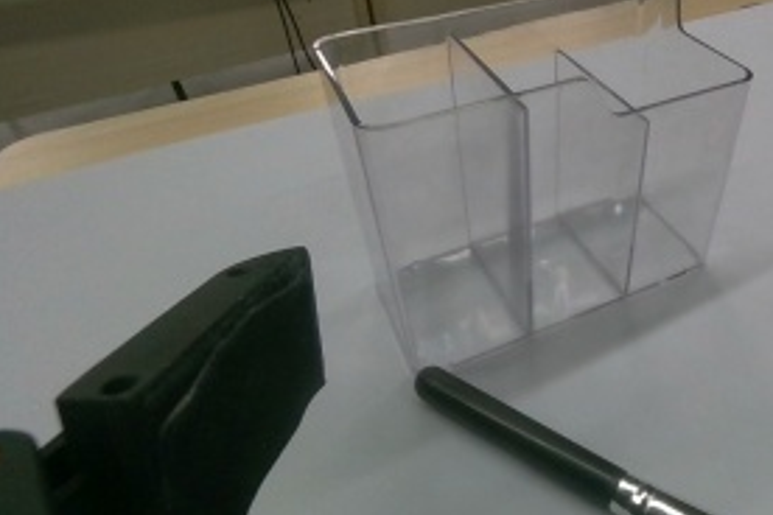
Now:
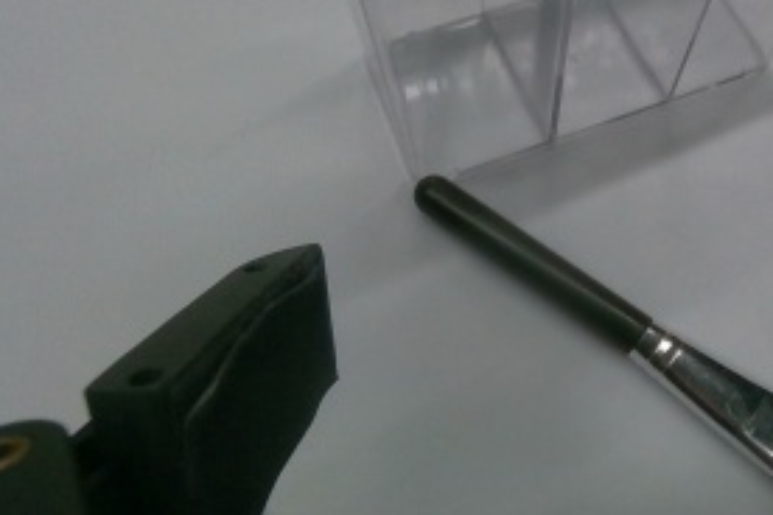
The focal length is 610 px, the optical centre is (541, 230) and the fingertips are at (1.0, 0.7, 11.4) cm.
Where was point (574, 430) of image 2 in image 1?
out of view
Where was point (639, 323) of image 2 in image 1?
[614, 477]
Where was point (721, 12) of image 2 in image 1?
[653, 222]
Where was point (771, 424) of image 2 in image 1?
out of view
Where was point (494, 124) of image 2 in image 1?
[481, 324]
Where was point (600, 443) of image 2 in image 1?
out of view
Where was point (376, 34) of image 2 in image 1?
[390, 264]
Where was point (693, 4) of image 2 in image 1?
[629, 217]
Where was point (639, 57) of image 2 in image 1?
[598, 264]
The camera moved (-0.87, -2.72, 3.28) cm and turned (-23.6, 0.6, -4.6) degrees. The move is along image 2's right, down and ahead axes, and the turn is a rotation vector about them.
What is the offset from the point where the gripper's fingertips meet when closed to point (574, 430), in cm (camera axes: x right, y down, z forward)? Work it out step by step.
In image 1: out of view, so can't triangulate
Depth by eye ≈ 15.5 cm
Right of the camera = (x − centre x) × depth ÷ focal length = (574 − 541) × 15.5 ÷ 610 = 0.8 cm
Down from the camera = (y − centre y) × depth ÷ focal length = (430 − 230) × 15.5 ÷ 610 = 5.1 cm
Offset = (right, down, depth) − fingertips = (0.8, 5.1, 15.5) − (1.0, 0.7, 11.4) = (-0.2, 4.4, 4.1) cm
Is that point where the fingertips would close? no
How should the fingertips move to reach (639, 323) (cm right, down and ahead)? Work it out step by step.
In image 1: (614, 477)
Lens distortion: small
Without the rotation = (614, 477) rotated by (23.6, -0.6, 4.6) degrees = (593, 218)
Disparity in y = 218 − 323 = -105 px
Pixels from centre = 218 − 230 = -12 px
Depth = (focal length × move down − pixels from centre × move ahead) ÷ disparity = (610 × (-2.72) − (-12) × 3.28) ÷ (-105) = (-1659.2 − (-39.36)) ÷ (-105) = -1619.84 ÷ (-105) = 15.4 cm
Right of the camera = (x − centre x) × depth ÷ focal length = (639 − 541) × 15.4 ÷ 610 = 2.5 cm
Down from the camera = (y − centre y) × depth ÷ focal length = (323 − 230) × 15.4 ÷ 610 = 2.3 cm
Offset = (right, down, depth) − fingertips = (2.5, 2.3, 15.4) − (1.0, 0.7, 11.4) = (1.5, 1.6, 4.0) cm
Is that point where the fingertips would close? no
